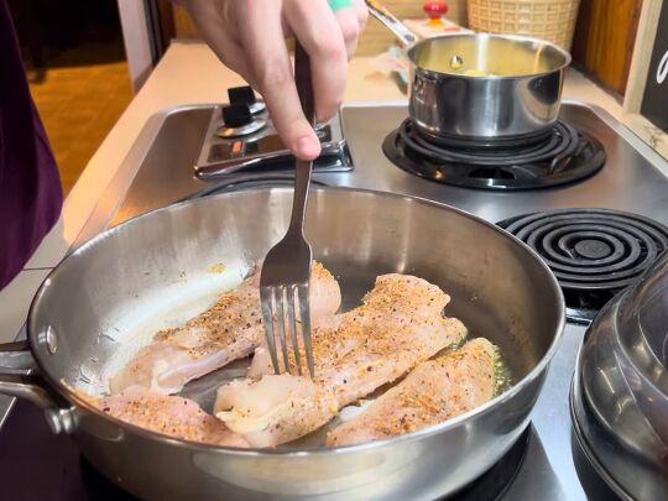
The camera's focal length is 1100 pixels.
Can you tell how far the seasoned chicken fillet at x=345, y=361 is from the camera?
About 66.9 cm.
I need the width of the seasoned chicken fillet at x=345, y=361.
About 5.2 cm.
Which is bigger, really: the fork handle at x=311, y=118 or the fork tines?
The fork handle.
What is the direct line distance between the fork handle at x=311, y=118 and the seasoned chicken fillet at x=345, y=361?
About 14.9 cm.
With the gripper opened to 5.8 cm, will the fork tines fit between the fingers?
Yes.
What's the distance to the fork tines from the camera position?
About 68.3 cm.
